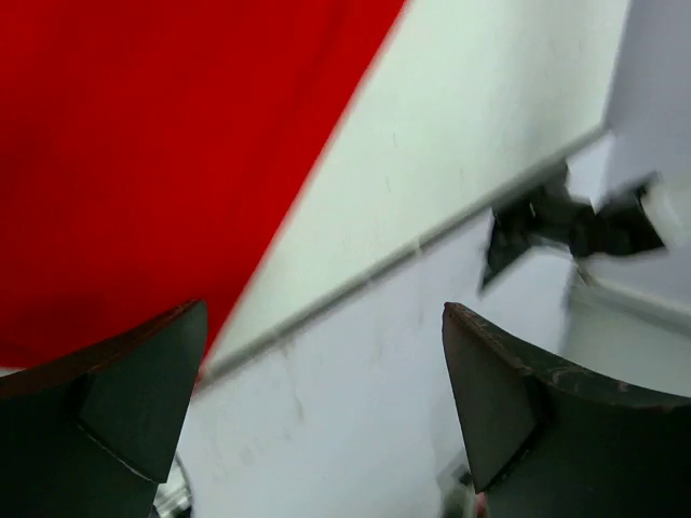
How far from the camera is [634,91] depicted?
648 millimetres

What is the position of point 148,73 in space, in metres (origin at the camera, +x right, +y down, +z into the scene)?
(-0.086, -0.086, 0.192)

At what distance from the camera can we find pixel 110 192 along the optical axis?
198 mm

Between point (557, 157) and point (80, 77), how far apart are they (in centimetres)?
55.4

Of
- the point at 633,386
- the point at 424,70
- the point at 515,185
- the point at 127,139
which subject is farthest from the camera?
the point at 515,185

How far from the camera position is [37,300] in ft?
0.626

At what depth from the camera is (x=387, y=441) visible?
47.6 centimetres

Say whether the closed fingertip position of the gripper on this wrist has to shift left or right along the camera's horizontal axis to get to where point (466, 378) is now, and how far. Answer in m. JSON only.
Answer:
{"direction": "right", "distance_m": 0.042}

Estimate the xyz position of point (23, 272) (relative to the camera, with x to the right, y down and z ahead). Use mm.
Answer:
(-137, 4, 183)

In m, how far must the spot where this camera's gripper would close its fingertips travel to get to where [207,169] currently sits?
0.121

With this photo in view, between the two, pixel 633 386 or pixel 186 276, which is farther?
pixel 186 276

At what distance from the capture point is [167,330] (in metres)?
0.117

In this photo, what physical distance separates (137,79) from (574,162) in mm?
599

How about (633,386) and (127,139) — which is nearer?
(633,386)

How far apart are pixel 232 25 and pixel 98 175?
0.324 feet

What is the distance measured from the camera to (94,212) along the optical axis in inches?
7.69

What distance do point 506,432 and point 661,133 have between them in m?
0.765

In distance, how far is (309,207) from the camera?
0.286 m

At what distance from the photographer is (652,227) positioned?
0.417 m

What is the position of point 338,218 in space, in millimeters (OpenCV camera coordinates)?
(1, -32, 308)

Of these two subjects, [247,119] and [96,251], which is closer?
[96,251]

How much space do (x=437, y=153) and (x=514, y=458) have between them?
1.032ft

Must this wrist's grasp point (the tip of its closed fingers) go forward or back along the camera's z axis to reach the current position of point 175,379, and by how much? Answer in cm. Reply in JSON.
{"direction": "back", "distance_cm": 2.7}

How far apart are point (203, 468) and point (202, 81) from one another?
24.9cm

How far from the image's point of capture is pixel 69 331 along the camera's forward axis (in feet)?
0.672

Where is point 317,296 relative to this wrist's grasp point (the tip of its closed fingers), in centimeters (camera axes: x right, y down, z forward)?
(-0.9, 0.8, 17.0)

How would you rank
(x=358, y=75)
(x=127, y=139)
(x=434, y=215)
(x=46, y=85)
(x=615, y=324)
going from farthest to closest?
(x=615, y=324)
(x=434, y=215)
(x=358, y=75)
(x=127, y=139)
(x=46, y=85)
